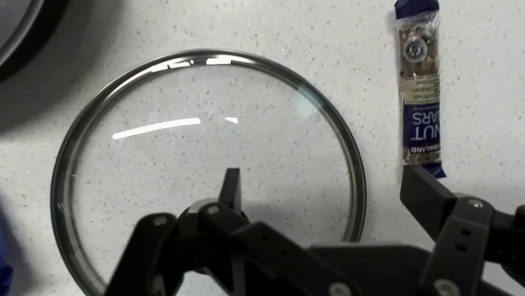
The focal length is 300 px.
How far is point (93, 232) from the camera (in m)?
0.275
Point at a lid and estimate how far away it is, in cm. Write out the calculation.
Pixel: (210, 110)
Edges: (51, 192), (348, 129)
Size in the image = sqrt((348 - 51)^2 + (192 - 129)^2) = 304 px
Real size ≈ 27.2 cm
Distance = focal length * real size / size in the image = 300 * 27.2 / 304 = 26.8 cm
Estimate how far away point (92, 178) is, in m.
0.266
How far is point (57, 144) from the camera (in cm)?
25.9
